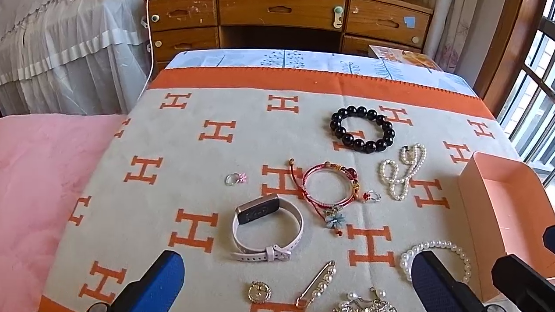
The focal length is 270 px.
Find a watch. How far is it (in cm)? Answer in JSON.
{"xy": [256, 208], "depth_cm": 25.0}
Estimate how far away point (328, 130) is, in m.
0.36
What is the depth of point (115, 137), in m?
0.33
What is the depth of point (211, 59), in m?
0.49
